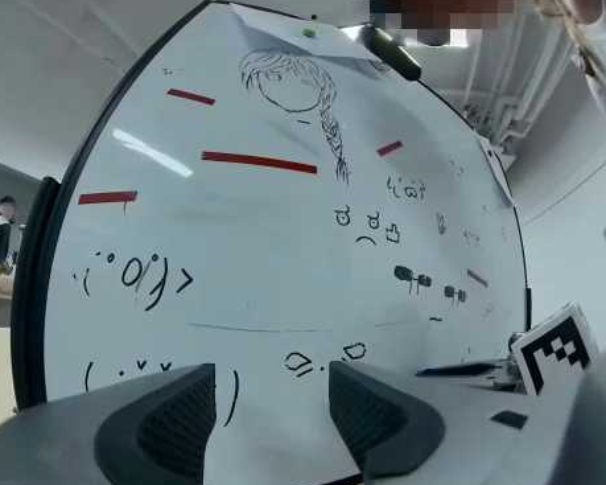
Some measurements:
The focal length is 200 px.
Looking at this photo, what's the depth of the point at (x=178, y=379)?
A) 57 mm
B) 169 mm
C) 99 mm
A)
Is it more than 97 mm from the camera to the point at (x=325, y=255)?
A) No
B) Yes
B)
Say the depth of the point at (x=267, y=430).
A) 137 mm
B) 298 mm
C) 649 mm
A)
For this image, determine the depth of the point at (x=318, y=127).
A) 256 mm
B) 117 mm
A)
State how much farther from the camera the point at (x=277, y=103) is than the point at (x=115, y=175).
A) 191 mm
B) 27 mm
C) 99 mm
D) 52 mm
C)
